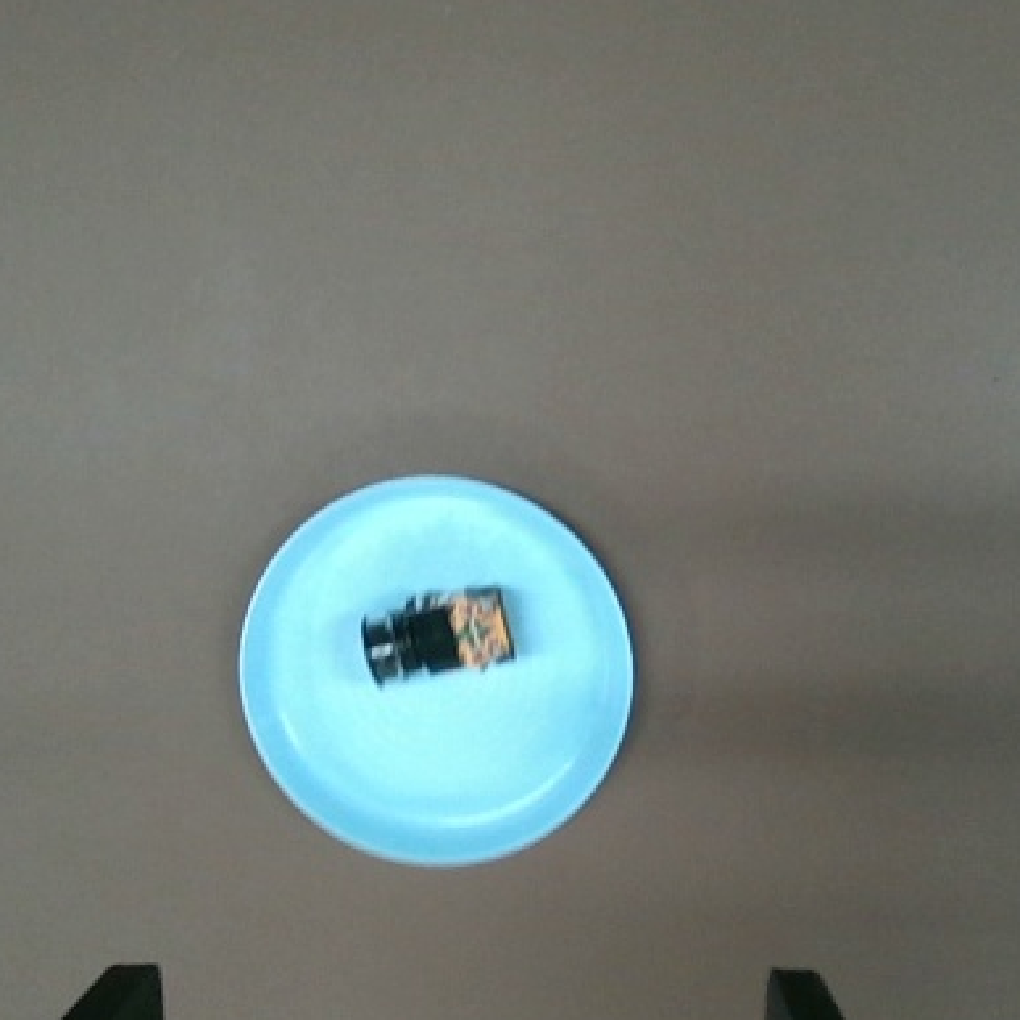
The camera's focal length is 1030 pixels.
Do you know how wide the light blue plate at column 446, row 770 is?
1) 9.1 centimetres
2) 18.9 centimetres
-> 2
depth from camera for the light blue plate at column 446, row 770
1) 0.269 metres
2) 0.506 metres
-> 2
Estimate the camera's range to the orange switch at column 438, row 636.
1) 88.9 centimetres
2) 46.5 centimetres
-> 2
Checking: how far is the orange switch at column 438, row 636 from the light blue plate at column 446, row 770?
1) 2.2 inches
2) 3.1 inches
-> 2
